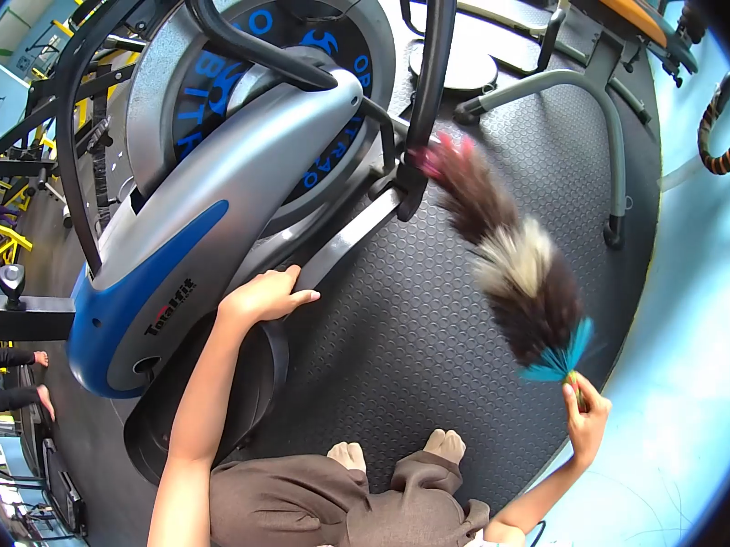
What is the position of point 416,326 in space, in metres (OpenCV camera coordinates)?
(0.098, 0.102, 0.528)

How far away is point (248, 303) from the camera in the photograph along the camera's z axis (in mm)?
261

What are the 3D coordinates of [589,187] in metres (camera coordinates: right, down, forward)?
(0.563, -0.206, 0.509)

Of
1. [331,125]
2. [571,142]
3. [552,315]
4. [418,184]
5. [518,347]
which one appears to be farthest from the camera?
[571,142]

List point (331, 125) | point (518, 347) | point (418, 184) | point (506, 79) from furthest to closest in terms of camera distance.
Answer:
point (506, 79)
point (418, 184)
point (331, 125)
point (518, 347)

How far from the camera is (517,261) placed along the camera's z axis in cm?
28.1

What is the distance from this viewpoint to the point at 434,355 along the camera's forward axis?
51.2 cm

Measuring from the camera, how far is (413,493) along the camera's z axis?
199 mm

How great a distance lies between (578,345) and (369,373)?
0.38 metres

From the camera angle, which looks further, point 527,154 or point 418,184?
point 527,154

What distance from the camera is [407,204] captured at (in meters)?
0.40

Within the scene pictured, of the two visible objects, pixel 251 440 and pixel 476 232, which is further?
pixel 251 440

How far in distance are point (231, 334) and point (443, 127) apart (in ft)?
2.09

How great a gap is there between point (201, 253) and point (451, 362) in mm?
463

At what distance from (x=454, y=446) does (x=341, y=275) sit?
41.9 centimetres

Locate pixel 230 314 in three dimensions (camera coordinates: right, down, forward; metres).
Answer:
(-0.131, 0.041, 0.253)

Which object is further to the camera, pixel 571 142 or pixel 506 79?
pixel 506 79

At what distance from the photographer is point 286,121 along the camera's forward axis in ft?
0.91

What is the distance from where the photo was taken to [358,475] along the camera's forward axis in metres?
0.45

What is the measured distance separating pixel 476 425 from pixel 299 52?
2.252 ft

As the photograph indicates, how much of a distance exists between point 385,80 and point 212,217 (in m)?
0.39

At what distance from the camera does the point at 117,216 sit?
0.792ft

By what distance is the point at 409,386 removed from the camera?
0.51 metres
